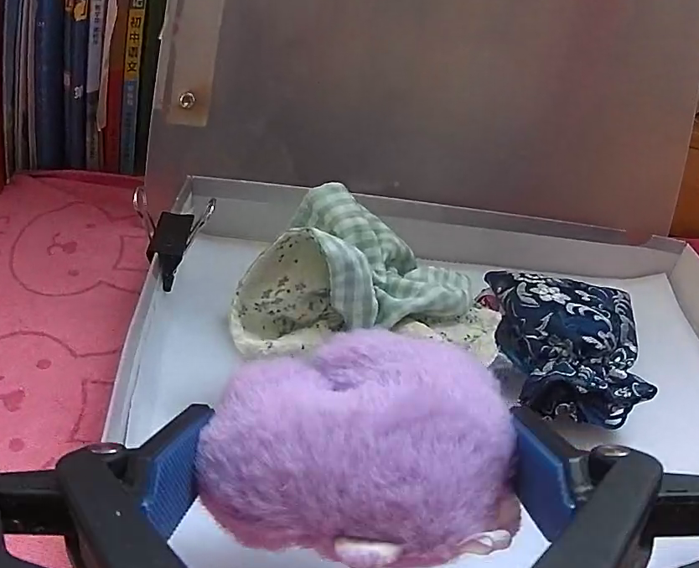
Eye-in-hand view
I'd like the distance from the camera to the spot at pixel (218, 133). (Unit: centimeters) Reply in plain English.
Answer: That's 31.8 cm.
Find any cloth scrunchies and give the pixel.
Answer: (354, 282)
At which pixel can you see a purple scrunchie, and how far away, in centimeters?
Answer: (358, 445), 11.9 cm
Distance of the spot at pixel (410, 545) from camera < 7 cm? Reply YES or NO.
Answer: NO
